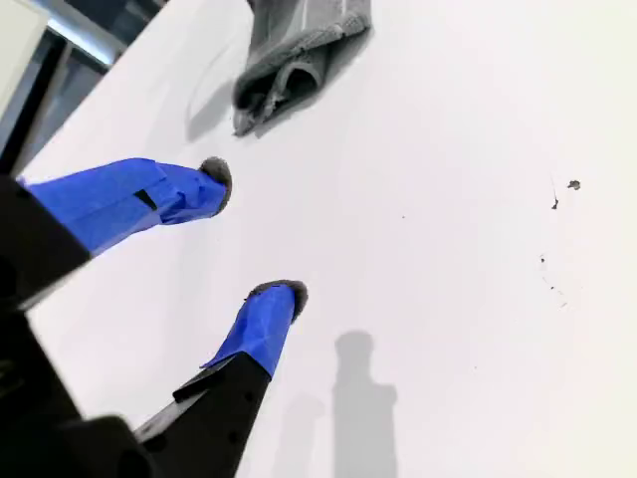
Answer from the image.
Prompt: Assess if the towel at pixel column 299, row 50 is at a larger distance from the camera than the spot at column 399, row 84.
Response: Yes.

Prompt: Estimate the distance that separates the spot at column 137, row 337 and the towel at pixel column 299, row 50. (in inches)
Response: 7.6

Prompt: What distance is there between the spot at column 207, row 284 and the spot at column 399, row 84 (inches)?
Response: 5.8

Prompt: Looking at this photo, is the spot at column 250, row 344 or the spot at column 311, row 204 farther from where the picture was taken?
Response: spot at column 311, row 204

